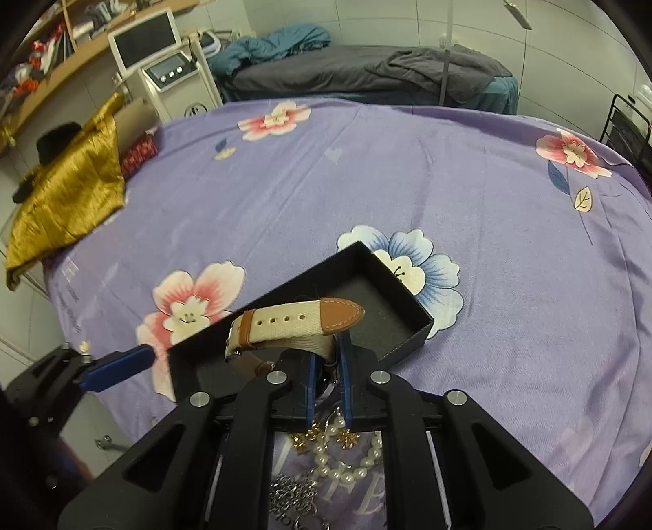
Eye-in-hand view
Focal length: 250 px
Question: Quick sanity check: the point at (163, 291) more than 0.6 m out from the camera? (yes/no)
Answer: No.

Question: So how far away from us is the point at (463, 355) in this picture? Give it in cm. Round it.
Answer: ~17 cm.

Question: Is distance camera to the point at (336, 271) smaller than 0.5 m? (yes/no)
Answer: Yes.

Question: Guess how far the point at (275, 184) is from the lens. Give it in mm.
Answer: ~345 mm.

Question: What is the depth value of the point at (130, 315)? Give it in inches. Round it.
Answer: ~10 in.

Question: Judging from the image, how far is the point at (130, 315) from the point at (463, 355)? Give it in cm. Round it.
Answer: ~37 cm.

